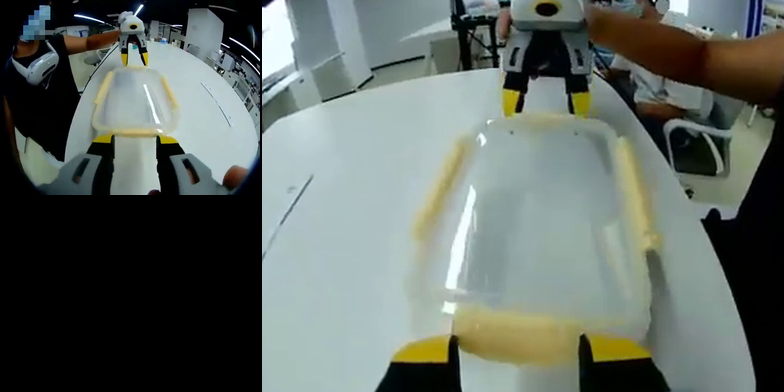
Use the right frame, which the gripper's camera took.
The depth of the white table @ (293,289) is 0.211 m.
The depth of point (379,30) is 3.558 m.
The depth of point (393,46) is 3.827 m.
